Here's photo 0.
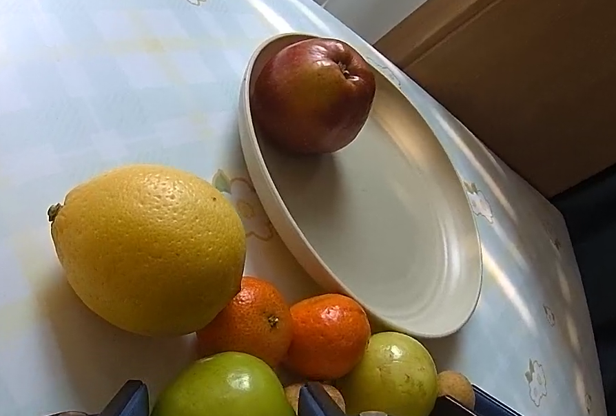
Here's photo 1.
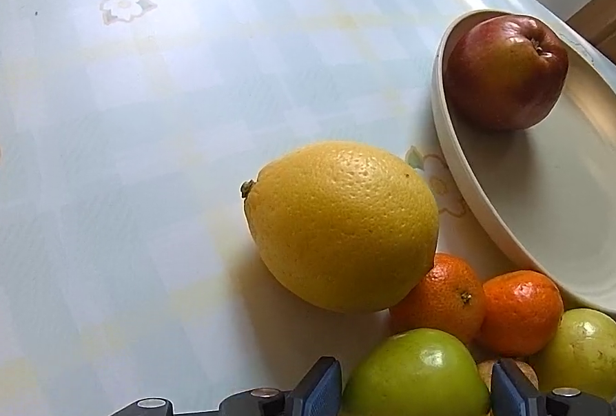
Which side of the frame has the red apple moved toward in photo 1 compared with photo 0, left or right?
right
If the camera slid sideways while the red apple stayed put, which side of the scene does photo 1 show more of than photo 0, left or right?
left
